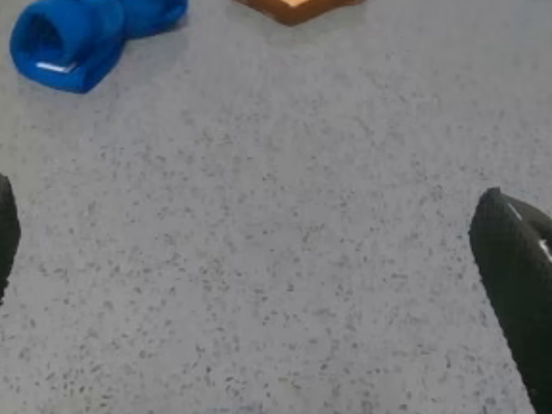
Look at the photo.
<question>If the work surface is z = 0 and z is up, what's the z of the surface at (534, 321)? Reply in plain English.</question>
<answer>It's 173 millimetres up.</answer>
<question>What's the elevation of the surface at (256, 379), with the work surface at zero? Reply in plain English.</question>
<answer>Its height is 0 millimetres.</answer>
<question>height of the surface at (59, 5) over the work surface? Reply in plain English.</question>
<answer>Its height is 56 millimetres.</answer>
